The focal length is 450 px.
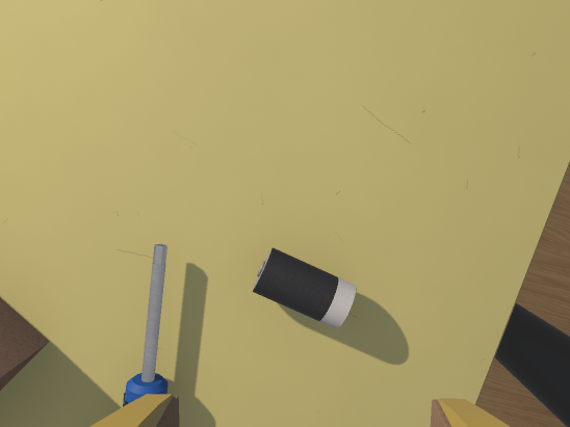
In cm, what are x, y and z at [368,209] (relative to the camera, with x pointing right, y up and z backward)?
(4.7, 0.2, -24.8)

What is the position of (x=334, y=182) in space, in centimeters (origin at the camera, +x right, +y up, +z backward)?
(2.8, 1.7, -24.7)

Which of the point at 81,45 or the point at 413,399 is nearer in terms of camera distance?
the point at 81,45

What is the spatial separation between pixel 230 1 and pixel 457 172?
6.00 inches

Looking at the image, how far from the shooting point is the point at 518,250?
250 millimetres

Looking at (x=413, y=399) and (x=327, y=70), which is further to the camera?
(x=413, y=399)

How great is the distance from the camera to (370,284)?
0.253 metres

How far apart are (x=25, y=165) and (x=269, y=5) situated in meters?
0.157

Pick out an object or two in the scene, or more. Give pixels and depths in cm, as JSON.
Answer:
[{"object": "battery", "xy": [305, 288], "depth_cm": 22.8}]

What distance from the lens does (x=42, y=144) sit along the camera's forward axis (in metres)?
0.247

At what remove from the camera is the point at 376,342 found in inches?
10.11

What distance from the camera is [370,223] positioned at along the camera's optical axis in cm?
24.9

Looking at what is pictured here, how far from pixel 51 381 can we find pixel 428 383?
22.1 centimetres

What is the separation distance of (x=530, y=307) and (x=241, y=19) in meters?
0.994

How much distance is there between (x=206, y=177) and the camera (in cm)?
24.7

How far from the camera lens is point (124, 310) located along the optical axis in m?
0.257

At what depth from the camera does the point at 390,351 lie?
0.845ft
